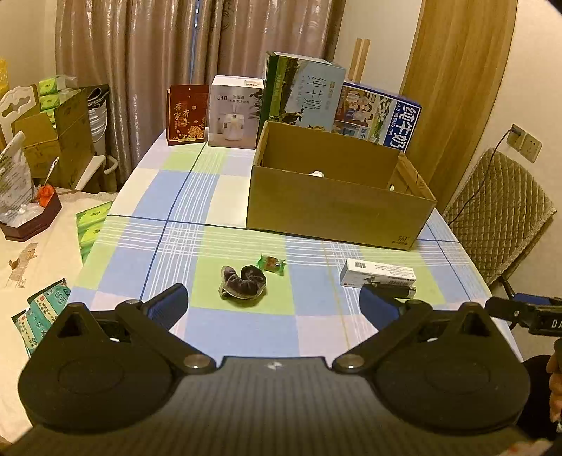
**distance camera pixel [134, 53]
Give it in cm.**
114 centimetres

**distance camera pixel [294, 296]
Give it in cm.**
38 centimetres

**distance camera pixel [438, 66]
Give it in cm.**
65 centimetres

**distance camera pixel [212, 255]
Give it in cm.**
41 centimetres

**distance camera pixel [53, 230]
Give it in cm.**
69 centimetres

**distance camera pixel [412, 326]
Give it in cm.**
7 centimetres

